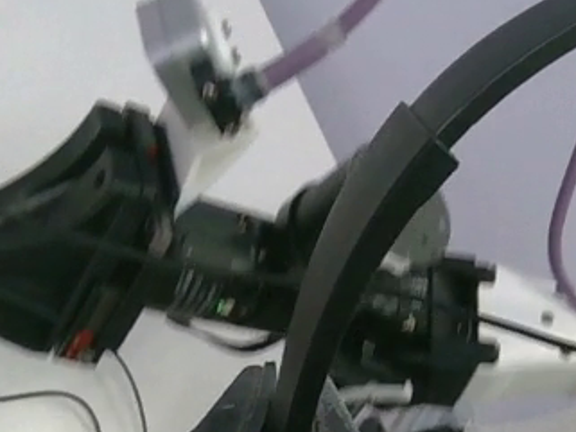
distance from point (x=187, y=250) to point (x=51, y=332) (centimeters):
7.0
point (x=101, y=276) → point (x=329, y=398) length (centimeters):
21.4
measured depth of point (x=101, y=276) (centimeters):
31.8
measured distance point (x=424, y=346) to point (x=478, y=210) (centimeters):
51.5
